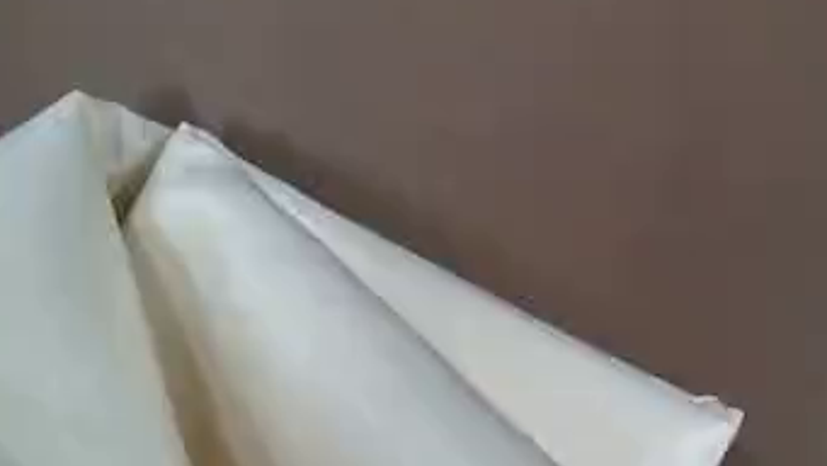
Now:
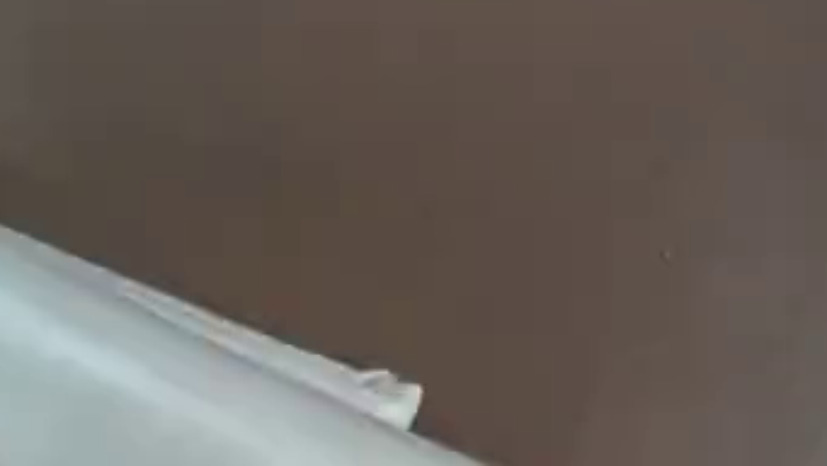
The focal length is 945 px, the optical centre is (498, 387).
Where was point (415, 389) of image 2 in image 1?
[735, 411]
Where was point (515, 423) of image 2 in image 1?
[807, 443]
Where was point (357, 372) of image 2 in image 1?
[694, 397]
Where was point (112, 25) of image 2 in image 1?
[545, 140]
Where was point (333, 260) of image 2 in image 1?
[683, 312]
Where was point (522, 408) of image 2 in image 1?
[814, 432]
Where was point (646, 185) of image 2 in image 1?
out of view
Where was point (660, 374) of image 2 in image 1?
out of view
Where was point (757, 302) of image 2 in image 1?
out of view
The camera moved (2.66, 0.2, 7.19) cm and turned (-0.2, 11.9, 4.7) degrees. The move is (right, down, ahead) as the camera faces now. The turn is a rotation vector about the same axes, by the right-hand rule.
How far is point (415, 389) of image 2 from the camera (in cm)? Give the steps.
Match in image 1: (735, 411)
Lens distortion: small
Corrected for the turn = (735, 411) rotated by (0.2, -11.9, -4.7) degrees = (535, 396)
Disparity in x = 535 − 415 = 120 px
Pixels from centre = 535 − 498 = 37 px
Depth = (focal length × move right − pixels from centre × move ahead) ÷ disparity = (945 × 2.66 − 37 × 7.19) ÷ 120 = (2513.7 − 266.03) ÷ 120 = 2247.67 ÷ 120 = 18.7 cm
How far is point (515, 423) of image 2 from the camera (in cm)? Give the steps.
Match in image 1: (807, 443)
Lens distortion: small
Corrected for the turn = (807, 443) rotated by (0.2, -11.9, -4.7) degrees = (604, 421)
Disparity in x = 604 − 515 = 89 px
Pixels from centre = 604 − 498 = 106 px
Depth = (focal length × move right − pixels from centre × move ahead) ÷ disparity = (945 × 2.66 − 106 × 7.19) ÷ 89 = (2513.7 − 762.14) ÷ 89 = 1751.56 ÷ 89 = 19.7 cm
